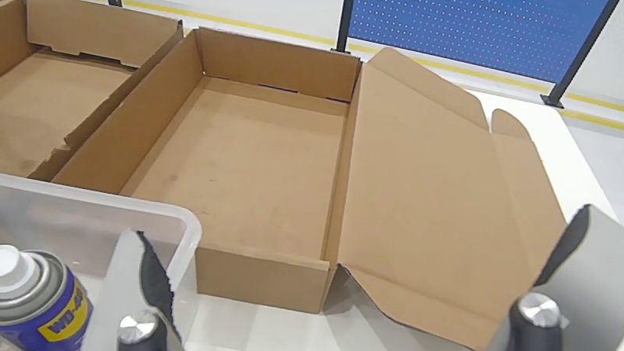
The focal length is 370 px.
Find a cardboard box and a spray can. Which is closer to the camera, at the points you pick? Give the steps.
Cardboard box: at (306, 162), depth ≈ 41.4 cm
Spray can: at (27, 295), depth ≈ 16.8 cm
Compare the depths: 16.8 < 41.4
Closer: spray can
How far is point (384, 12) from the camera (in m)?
2.216
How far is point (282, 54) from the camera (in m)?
0.470
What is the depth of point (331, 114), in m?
0.484
